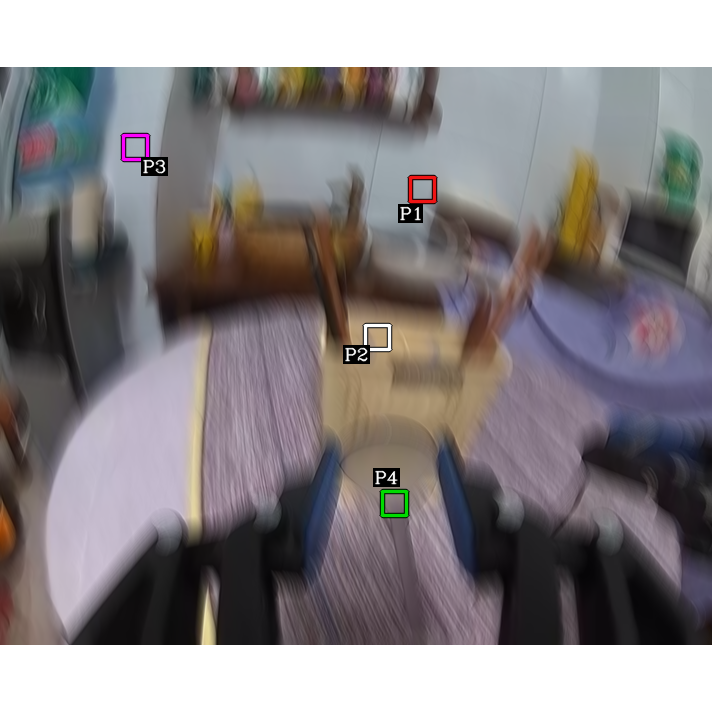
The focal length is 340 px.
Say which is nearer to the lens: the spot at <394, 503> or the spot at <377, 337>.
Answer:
the spot at <394, 503>
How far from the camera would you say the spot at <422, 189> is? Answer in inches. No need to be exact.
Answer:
~44 in
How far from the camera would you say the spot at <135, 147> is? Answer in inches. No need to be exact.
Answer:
~25 in
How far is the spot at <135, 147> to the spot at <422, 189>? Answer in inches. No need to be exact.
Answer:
~38 in
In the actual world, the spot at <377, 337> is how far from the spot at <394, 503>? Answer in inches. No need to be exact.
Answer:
~7 in
